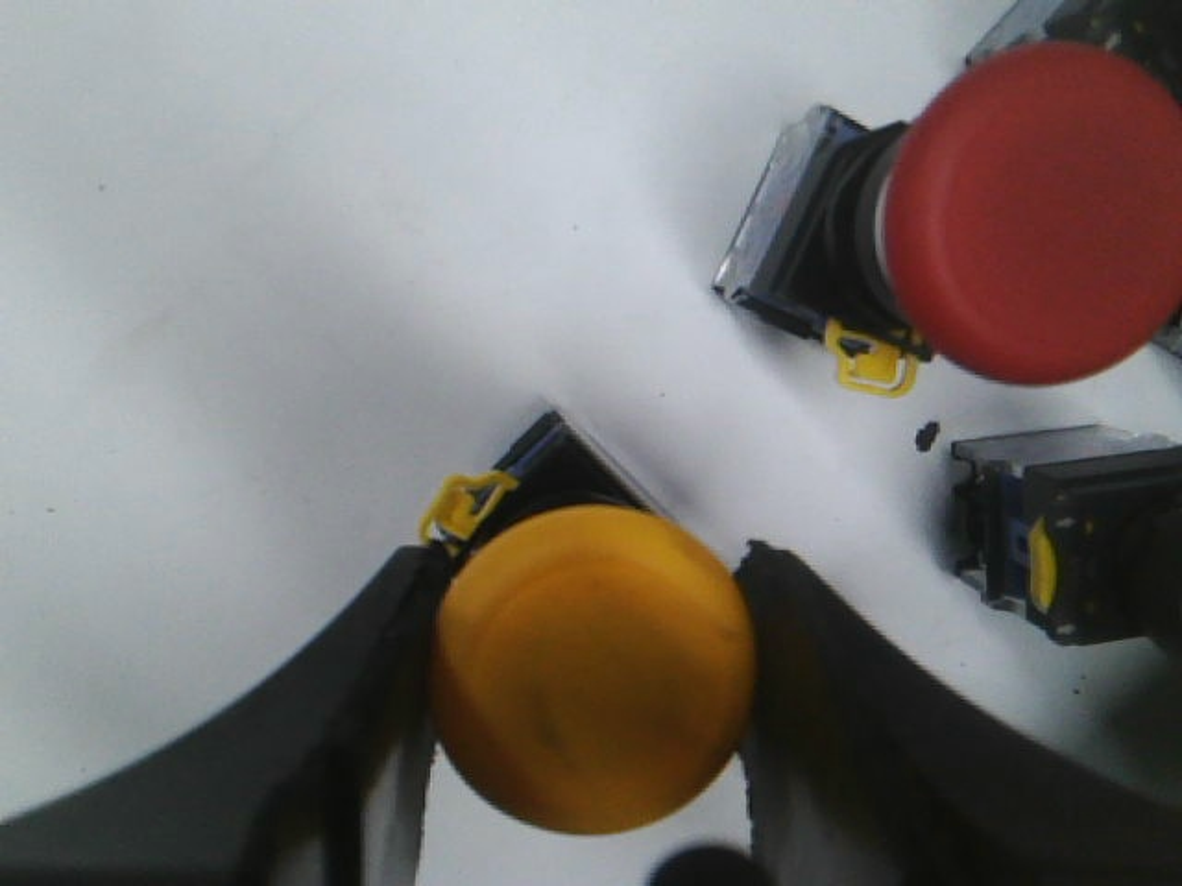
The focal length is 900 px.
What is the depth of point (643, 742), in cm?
10.5
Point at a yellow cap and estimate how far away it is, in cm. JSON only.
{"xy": [593, 672], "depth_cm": 10.5}
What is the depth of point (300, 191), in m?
0.162
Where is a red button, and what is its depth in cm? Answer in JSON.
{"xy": [1031, 222], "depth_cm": 10.1}
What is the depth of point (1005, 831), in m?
0.062
